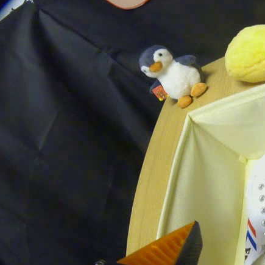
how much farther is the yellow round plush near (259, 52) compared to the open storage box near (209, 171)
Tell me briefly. Around 8 cm deeper.
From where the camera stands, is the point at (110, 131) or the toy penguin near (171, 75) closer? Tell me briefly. Going with the toy penguin near (171, 75).
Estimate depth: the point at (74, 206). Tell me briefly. Roughly 82 cm.
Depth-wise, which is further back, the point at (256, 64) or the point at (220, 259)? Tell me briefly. Farther: the point at (256, 64)
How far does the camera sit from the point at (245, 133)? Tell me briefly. The depth is 21 cm.
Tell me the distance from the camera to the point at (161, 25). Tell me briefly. Its depth is about 74 cm.
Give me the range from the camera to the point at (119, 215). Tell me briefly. I'd estimate 89 cm.
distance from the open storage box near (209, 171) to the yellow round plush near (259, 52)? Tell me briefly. Just about 28 cm.
